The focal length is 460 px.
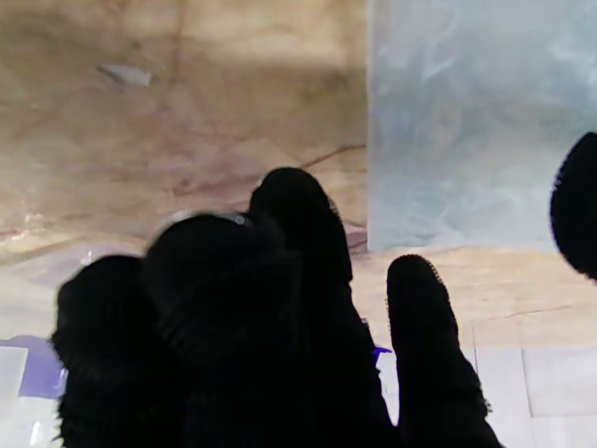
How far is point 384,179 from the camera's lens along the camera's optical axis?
4.93 inches

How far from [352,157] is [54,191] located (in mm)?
85

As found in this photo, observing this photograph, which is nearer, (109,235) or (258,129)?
(258,129)

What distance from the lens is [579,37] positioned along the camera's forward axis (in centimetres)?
7.6

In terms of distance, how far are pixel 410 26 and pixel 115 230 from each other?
0.398ft

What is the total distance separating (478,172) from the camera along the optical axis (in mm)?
118

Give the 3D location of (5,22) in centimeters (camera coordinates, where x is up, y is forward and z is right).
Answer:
(3.2, 8.1, -4.7)

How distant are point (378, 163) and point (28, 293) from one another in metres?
0.183

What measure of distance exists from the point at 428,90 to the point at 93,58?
0.204 ft

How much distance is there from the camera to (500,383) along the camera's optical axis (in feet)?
1.430

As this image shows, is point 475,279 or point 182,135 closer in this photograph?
point 182,135

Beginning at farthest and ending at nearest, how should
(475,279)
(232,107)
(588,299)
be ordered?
(588,299) > (475,279) > (232,107)

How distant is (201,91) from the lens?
95 mm

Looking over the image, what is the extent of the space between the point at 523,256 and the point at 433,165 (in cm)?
8.9

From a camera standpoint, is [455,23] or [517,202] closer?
[455,23]

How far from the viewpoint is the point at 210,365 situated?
6.2 centimetres

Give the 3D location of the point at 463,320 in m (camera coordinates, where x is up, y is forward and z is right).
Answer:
(-0.065, 0.298, 0.111)

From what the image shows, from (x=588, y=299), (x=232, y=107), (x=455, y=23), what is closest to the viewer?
(x=455, y=23)

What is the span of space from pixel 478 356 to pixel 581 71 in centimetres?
41.9

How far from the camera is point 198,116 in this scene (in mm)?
102

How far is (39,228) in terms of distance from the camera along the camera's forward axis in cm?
16.2

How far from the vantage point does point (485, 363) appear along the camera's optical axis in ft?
1.453

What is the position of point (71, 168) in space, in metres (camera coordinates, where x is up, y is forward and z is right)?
(0.014, 0.124, -0.057)
